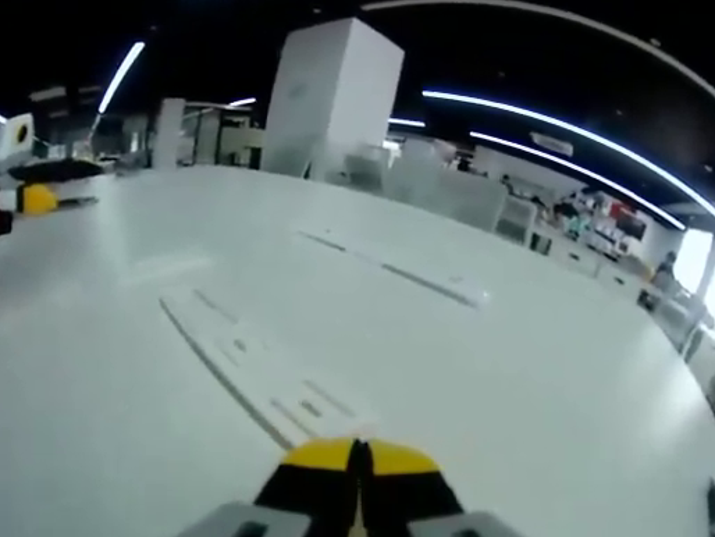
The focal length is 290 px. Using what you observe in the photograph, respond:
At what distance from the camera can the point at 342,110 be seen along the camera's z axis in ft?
8.862

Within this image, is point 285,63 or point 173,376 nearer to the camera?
point 173,376

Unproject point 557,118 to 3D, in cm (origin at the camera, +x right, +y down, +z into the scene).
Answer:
(303.1, -241.0, 329.3)

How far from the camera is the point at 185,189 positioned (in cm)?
66.9

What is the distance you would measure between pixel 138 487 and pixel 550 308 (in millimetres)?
430

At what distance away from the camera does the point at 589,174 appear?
153.88 inches

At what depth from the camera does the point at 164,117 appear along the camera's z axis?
4.105 m

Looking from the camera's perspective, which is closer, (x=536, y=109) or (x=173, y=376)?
(x=173, y=376)

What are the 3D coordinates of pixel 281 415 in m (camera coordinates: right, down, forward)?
(-0.035, 0.066, 0.118)

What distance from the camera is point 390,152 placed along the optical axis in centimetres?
248.0

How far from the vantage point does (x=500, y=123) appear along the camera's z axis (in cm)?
458.4

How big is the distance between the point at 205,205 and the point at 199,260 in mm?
300

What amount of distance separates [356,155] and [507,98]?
9.672 feet

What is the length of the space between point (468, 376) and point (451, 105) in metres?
5.934

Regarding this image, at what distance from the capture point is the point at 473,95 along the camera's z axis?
12.852 ft

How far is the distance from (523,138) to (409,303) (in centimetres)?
578.7

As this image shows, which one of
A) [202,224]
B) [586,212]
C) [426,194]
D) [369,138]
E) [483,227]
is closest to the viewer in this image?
[202,224]

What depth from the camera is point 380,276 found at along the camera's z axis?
30.6cm

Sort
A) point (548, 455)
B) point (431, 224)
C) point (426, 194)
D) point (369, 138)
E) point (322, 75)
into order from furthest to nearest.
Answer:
point (369, 138) > point (322, 75) > point (426, 194) > point (431, 224) > point (548, 455)

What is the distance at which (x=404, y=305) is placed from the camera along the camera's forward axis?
0.250m

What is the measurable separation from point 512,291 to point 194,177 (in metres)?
1.091

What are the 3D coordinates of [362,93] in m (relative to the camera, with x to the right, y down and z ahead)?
(0.059, -1.934, 2.810)

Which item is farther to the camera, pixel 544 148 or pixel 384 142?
pixel 544 148
